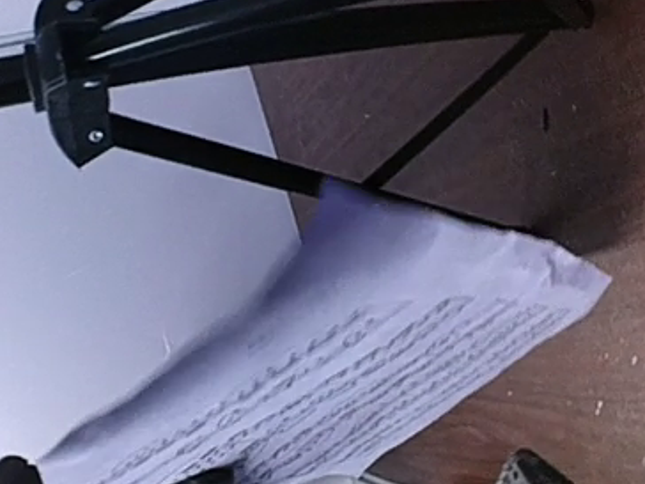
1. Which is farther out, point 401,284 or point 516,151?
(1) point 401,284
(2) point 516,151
2
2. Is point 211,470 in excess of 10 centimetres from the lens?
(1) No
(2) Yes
2
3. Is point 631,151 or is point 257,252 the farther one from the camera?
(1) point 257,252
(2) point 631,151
1
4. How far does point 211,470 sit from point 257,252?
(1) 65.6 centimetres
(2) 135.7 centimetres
1
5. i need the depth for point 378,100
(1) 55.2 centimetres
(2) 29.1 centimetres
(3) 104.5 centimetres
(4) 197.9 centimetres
1
